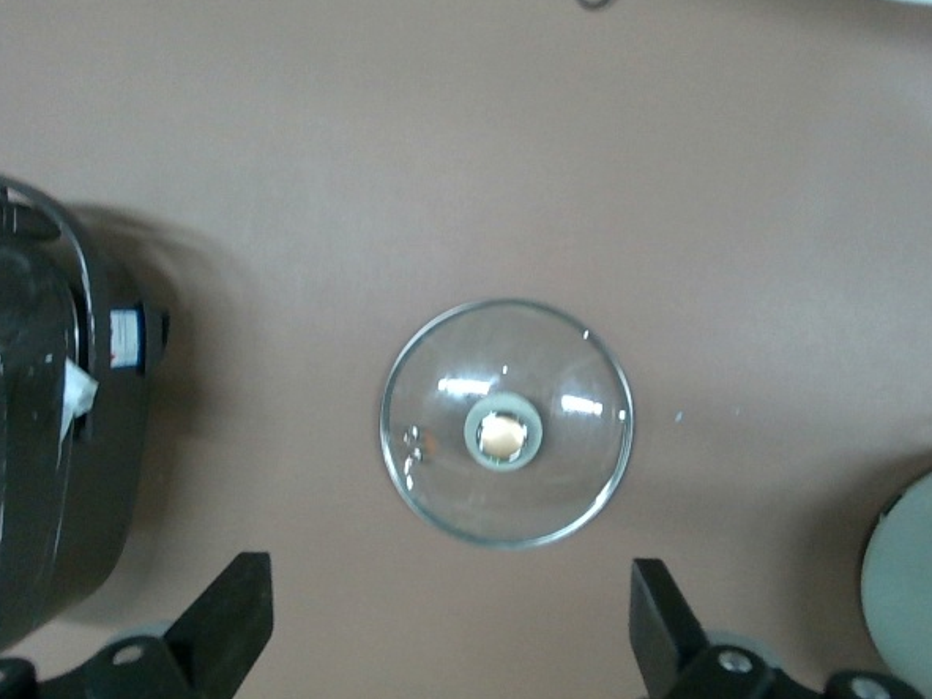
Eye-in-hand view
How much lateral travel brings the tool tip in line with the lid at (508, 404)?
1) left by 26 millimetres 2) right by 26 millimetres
2
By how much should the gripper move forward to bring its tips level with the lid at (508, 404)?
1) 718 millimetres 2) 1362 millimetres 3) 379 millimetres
3
